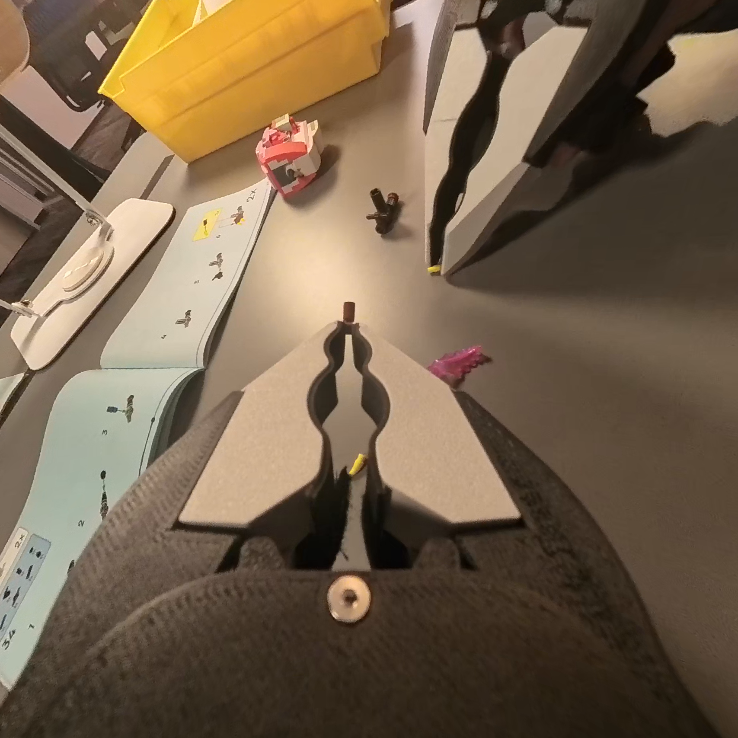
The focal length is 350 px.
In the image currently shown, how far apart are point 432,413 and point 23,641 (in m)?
0.278

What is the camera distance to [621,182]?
18.0 cm

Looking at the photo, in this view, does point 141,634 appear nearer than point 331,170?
Yes

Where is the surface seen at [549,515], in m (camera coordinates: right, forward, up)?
(0.034, 0.068, -0.028)

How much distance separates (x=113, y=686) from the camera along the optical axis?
0.042m

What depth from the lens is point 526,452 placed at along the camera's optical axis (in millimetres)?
81

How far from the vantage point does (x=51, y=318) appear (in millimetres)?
375

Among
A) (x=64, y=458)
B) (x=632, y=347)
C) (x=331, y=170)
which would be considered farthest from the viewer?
(x=331, y=170)

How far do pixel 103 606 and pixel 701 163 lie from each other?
10.37 inches

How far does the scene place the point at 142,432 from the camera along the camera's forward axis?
0.699ft

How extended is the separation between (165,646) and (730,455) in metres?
0.163

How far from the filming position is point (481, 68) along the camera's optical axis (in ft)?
0.489

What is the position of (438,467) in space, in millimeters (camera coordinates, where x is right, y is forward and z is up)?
(15, 76, -21)

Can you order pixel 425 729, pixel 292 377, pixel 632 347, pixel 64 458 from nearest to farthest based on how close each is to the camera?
pixel 425 729 → pixel 292 377 → pixel 632 347 → pixel 64 458

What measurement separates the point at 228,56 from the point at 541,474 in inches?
16.85

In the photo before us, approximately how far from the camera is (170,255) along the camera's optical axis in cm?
33.6

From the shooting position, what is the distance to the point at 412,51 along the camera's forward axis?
32.7cm

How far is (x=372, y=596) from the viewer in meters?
0.052

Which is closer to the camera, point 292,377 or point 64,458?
point 292,377

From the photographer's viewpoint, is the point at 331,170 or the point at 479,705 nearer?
the point at 479,705

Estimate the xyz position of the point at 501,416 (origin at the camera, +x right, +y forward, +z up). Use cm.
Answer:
(5.6, 15.2, -2.0)

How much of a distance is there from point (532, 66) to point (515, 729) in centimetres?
18.7

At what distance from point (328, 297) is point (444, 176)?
96 millimetres
